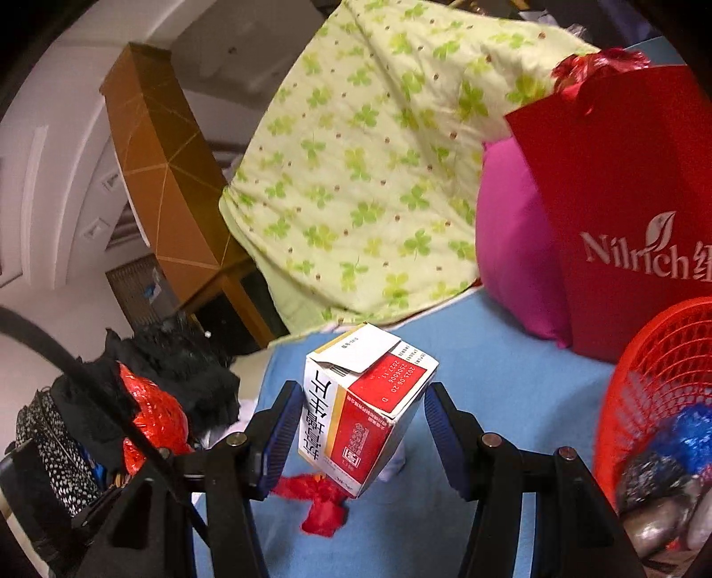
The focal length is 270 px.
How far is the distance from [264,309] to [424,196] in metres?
0.810

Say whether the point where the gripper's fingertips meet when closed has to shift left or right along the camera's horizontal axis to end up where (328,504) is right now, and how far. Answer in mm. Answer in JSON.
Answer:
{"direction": "left", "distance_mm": 41}

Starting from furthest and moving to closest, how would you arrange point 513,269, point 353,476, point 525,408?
point 513,269 > point 525,408 > point 353,476

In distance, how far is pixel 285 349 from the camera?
0.824 metres

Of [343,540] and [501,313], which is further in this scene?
[501,313]

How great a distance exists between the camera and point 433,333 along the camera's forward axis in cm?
61.5

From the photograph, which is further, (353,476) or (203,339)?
(203,339)

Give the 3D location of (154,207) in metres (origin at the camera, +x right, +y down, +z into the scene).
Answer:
(-0.986, -0.506, 0.949)

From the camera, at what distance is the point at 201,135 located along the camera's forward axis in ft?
3.573

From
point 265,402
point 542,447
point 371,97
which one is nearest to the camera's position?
point 542,447

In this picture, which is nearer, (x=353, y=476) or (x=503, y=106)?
(x=353, y=476)

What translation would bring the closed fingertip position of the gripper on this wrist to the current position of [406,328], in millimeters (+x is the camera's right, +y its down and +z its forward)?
(120, 2, 589)

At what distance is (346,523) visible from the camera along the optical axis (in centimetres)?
27.3

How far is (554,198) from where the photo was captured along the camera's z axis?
20.3 cm

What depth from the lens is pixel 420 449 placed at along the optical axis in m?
0.332

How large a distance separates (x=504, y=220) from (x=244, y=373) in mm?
936

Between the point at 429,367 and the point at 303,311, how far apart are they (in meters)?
1.103

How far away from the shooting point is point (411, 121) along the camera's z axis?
761 millimetres

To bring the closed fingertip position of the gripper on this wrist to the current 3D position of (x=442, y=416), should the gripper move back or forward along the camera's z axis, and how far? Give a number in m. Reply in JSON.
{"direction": "back", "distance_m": 0.034}

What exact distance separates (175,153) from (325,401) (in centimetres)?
141.5

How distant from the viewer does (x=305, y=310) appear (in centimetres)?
117.5

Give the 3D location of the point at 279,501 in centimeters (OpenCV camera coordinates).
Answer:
(-13.5, 31.0, 35.8)

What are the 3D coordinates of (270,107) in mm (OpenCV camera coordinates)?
(-403, -919, 908)

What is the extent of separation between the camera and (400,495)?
280 mm

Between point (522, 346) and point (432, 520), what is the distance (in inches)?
12.12

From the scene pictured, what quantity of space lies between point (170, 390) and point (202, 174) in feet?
3.397

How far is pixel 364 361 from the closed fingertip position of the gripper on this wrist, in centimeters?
2.4
